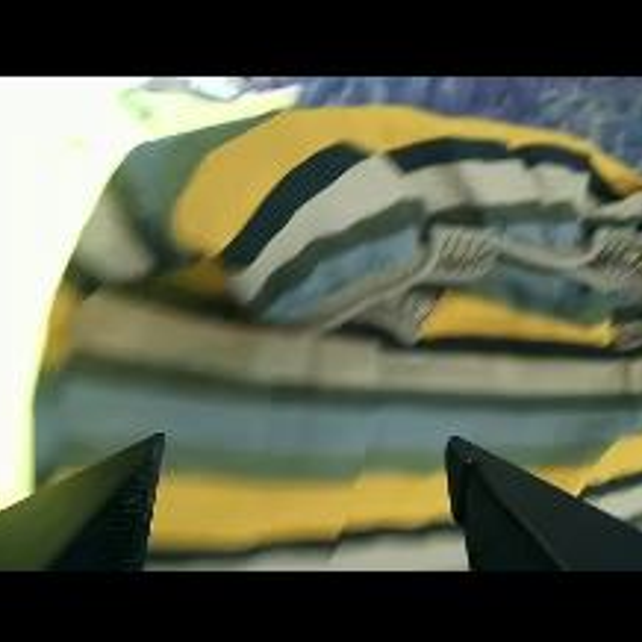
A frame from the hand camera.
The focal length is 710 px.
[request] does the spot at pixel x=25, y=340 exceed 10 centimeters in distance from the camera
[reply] Yes
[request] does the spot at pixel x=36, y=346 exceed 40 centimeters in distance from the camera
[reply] No
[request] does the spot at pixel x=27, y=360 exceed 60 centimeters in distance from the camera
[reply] No
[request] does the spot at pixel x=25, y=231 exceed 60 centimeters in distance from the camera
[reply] No
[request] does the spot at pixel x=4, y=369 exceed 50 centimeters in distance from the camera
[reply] No
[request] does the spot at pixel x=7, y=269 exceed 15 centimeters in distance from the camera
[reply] Yes
